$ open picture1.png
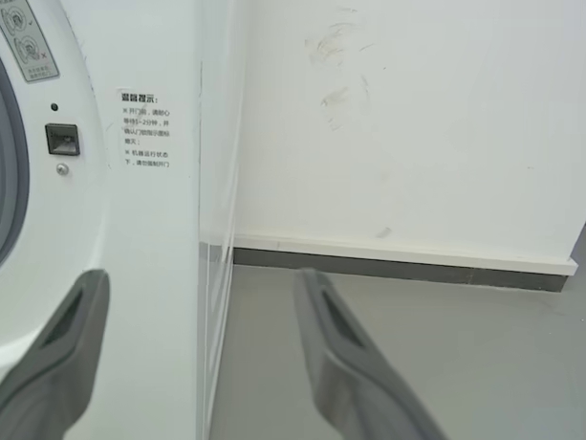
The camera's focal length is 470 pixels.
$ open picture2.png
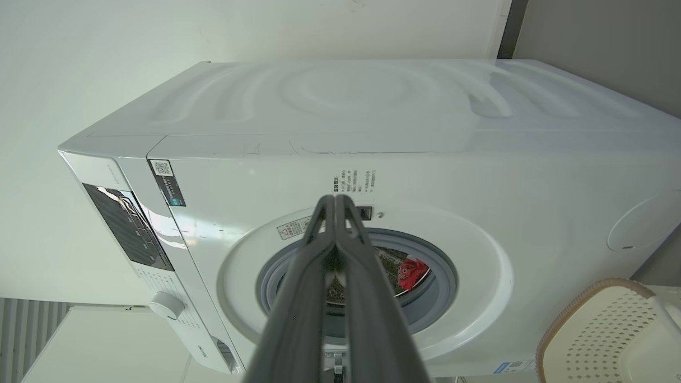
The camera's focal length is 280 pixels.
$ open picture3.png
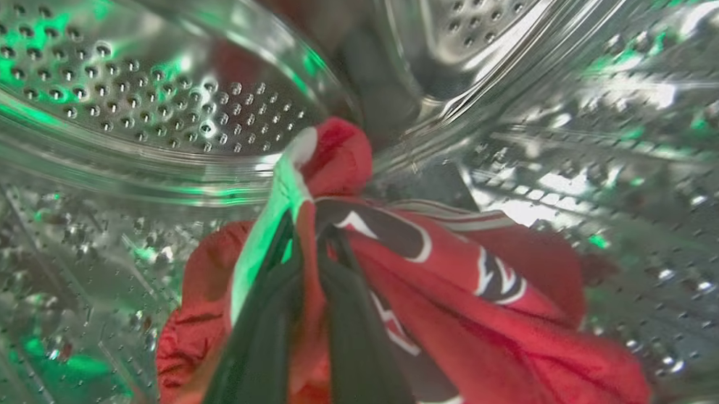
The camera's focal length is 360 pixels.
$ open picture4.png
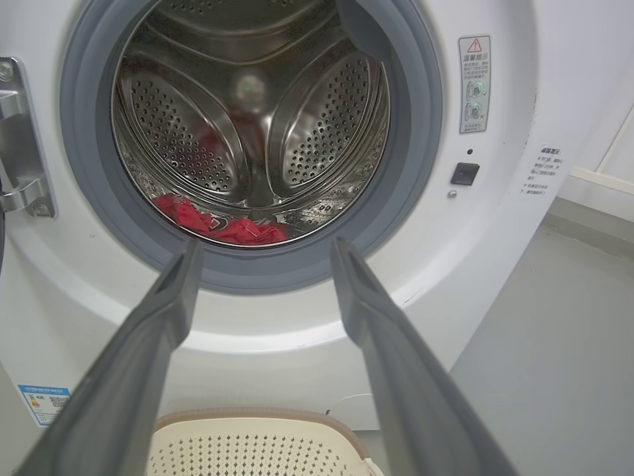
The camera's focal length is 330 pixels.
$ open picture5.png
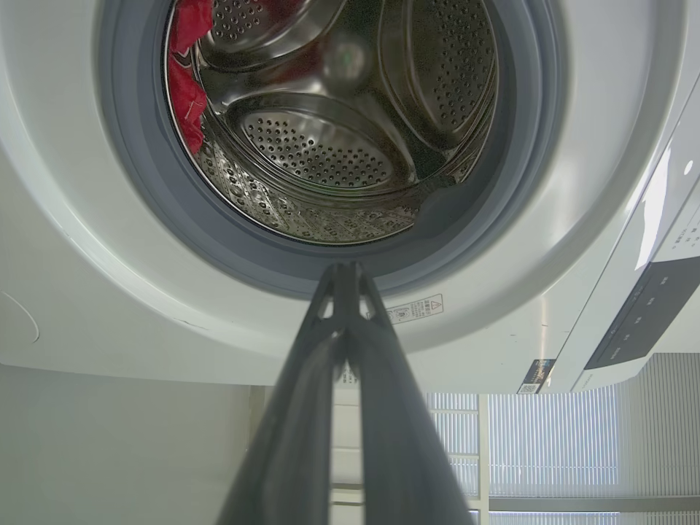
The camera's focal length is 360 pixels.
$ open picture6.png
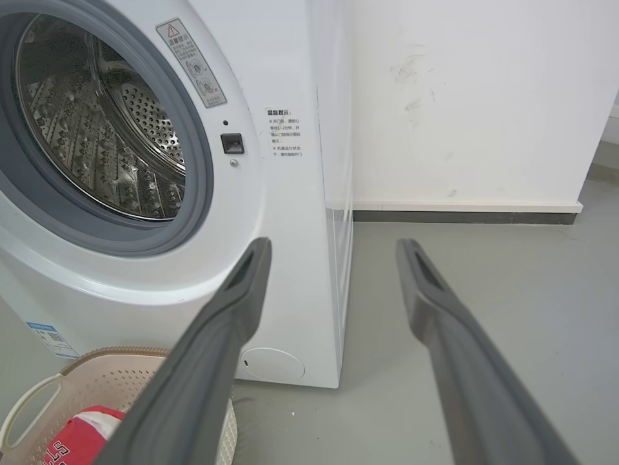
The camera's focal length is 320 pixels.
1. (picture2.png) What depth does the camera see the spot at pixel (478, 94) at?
The depth is 0.467 meters.
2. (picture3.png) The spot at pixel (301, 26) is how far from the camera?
Depth: 0.277 meters.
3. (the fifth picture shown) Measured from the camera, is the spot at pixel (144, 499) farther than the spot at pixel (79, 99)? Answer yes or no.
yes
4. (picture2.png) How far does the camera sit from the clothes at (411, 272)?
It's about 0.625 meters away.
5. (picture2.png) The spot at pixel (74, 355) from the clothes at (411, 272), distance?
I'd say 1.694 meters.
